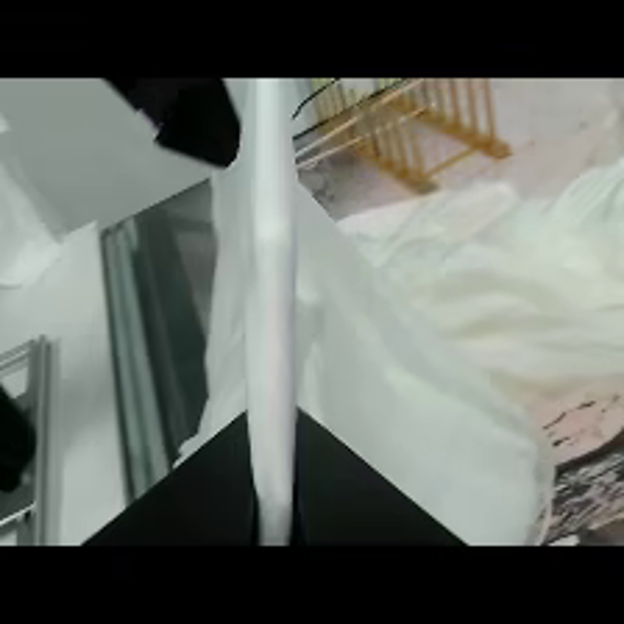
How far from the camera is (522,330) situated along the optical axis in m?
0.524

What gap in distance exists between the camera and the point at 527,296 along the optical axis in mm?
535

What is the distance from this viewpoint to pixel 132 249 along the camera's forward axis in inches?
42.57

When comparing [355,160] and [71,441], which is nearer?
[71,441]

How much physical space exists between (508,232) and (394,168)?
1.041 ft

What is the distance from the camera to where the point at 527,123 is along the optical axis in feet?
2.965

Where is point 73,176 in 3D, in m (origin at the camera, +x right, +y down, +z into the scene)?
(-0.354, -0.299, 1.150)

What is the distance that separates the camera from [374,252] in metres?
0.636

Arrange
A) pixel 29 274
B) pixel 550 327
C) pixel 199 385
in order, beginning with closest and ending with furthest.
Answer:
pixel 550 327 → pixel 199 385 → pixel 29 274

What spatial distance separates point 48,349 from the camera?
855 millimetres

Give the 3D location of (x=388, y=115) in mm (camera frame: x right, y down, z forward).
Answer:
(193, -373, 1048)

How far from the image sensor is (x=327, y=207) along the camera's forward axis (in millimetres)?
914

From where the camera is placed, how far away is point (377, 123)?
3.370ft

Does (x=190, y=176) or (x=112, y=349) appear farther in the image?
(x=190, y=176)

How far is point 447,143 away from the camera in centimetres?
93.3

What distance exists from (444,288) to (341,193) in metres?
0.420

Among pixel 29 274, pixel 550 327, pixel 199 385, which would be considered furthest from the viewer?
pixel 29 274

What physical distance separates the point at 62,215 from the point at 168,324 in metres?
0.457

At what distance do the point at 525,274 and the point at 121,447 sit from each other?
16.95 inches

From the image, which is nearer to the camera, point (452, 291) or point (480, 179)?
point (452, 291)

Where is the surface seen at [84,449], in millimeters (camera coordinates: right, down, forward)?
(-198, 114, 680)

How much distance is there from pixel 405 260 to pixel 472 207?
158 millimetres

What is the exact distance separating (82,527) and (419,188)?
0.585 m
